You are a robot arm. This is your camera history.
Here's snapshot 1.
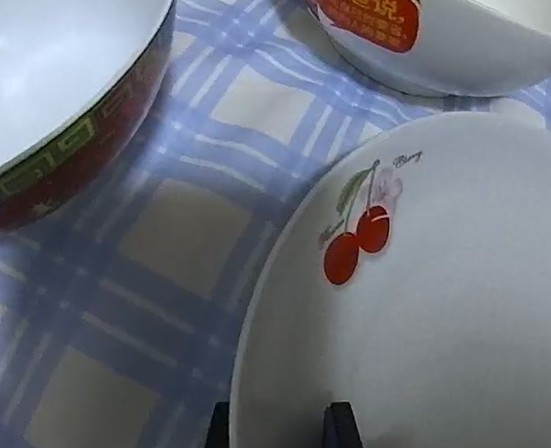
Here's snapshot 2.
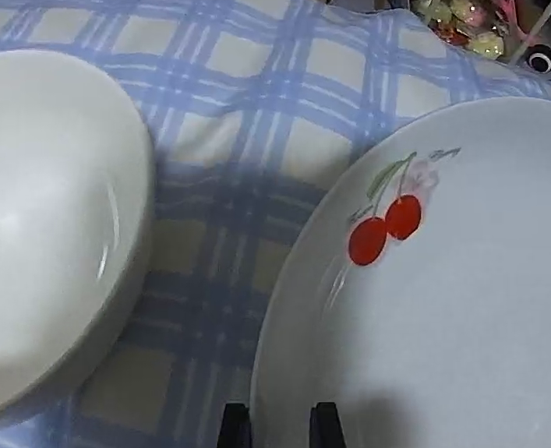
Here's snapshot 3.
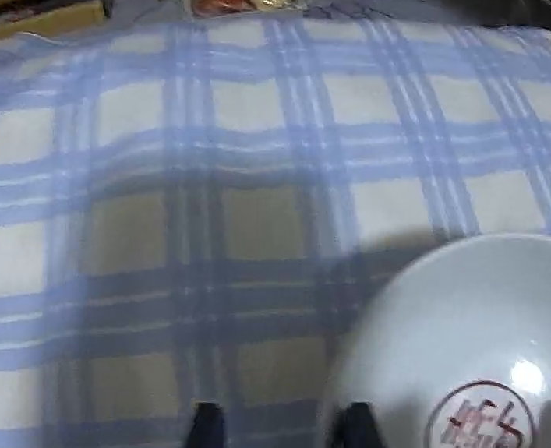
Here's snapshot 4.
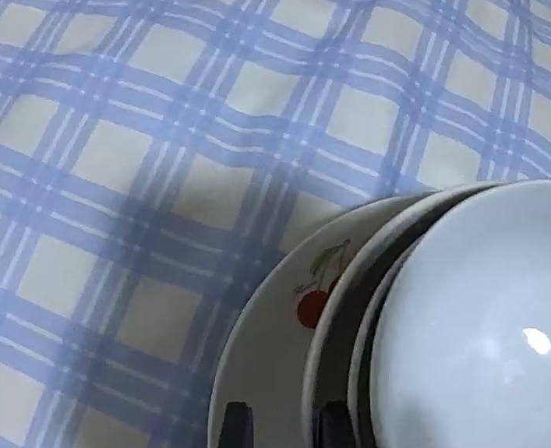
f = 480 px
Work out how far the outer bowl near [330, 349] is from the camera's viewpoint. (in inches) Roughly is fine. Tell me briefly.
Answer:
It's 5 inches away.
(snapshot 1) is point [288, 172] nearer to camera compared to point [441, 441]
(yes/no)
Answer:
No
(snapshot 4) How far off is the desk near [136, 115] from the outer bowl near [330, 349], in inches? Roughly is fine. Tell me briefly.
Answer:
Around 6 inches.
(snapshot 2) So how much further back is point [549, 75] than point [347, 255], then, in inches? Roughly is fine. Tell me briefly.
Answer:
I'd say 29 inches.
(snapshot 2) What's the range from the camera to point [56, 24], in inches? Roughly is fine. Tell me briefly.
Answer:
9 inches or so.
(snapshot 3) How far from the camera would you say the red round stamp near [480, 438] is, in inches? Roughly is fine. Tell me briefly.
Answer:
Close to 5 inches.
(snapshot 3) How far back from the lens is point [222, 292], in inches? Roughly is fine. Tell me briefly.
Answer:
About 6 inches.
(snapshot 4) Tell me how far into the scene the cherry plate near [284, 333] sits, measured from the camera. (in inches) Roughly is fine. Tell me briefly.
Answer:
Around 6 inches.
